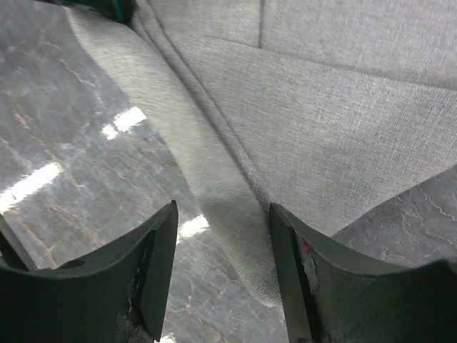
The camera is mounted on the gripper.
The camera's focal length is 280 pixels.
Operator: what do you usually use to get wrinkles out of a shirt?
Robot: An iron
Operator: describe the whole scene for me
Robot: A plain gray woven fabric is spread and folded over a shiny gray surface with a marble-like pattern. Two black gripper fingers reach in from the bottom, close to a corner of the fabric. Bright light reflections show on the left side, and another dark object pokes in at the top left.
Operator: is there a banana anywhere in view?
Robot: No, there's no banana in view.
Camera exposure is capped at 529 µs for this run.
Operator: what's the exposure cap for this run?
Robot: The exposure cap is 529 µs.
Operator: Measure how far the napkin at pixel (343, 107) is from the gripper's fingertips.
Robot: ~101 millimeters
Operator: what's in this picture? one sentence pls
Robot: A gray cloth with a stitched hem lies on a gray veined surface, with dark gripper fingers at the bottom of the frame.
